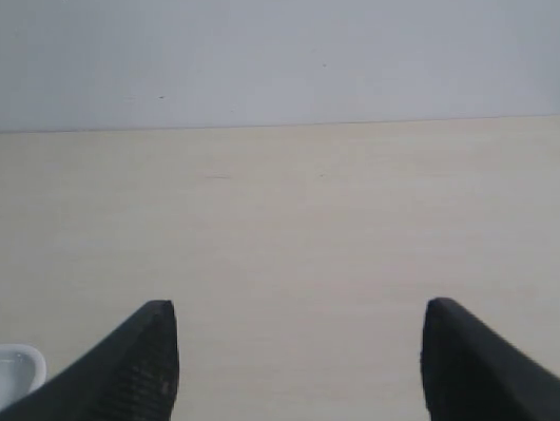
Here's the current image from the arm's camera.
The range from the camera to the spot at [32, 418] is 7 cm.
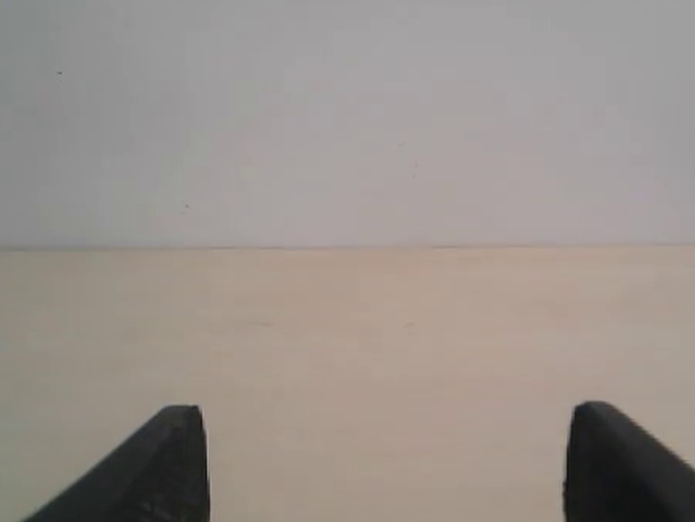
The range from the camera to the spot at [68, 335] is 58 cm.
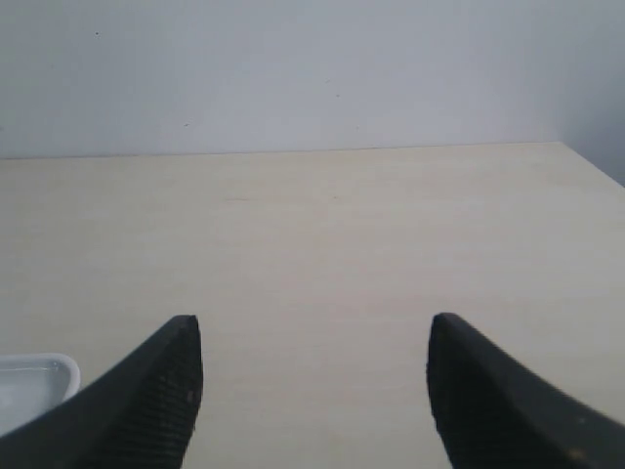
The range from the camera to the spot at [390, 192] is 57 cm.
